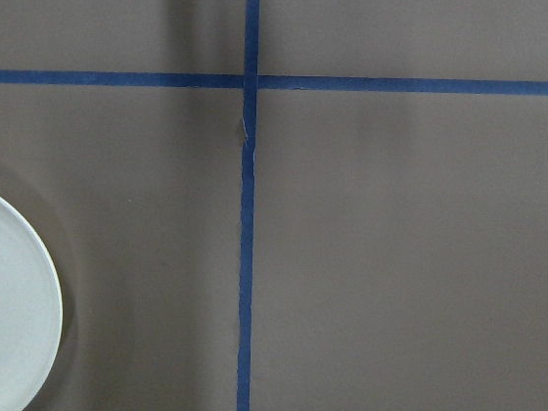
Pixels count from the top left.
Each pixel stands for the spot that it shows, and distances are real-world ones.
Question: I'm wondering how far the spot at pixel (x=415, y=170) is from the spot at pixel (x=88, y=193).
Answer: 246 mm.

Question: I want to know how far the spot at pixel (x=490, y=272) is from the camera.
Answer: 348 mm.

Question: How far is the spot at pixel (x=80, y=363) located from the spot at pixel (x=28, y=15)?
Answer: 265 mm.

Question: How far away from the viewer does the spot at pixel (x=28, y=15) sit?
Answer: 326 mm.

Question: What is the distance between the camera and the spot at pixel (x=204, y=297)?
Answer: 347 mm.

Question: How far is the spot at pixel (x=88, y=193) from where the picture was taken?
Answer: 339 mm.

